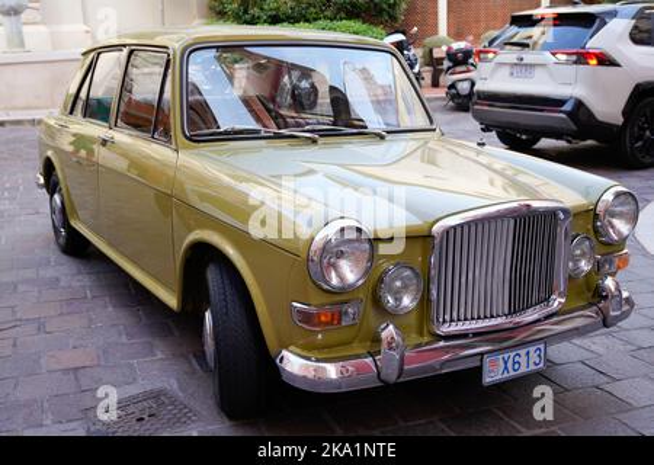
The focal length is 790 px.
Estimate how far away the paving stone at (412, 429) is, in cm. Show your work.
Endpoints: (379, 432), (453, 432)
True size ≈ 32.1 cm
Size in pixels = 453 - 379 = 74 px
Depth = focal length * true size / size in pixels = 790 * 32.1 / 74 = 342.7 cm
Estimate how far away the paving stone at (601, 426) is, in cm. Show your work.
Endpoints: (559, 432), (643, 433)
True size ≈ 36.2 cm
Size in pixels = sqrt((643 - 559)^2 + (433 - 432)^2) = 84 px
Depth = focal length * true size / size in pixels = 790 * 36.2 / 84 = 340.5 cm
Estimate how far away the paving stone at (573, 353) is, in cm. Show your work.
Endpoints: (547, 357), (592, 352)
True size ≈ 24.5 cm
Size in pixels = sqrt((592 - 547)^2 + (357 - 352)^2) = 45 px
Depth = focal length * true size / size in pixels = 790 * 24.5 / 45 = 430.1 cm
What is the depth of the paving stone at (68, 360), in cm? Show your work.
Endpoints: (45, 361), (97, 356)
True size ≈ 27.8 cm
Size in pixels = sqrt((97 - 45)^2 + (361 - 356)^2) = 52 px
Depth = focal length * true size / size in pixels = 790 * 27.8 / 52 = 422.3 cm
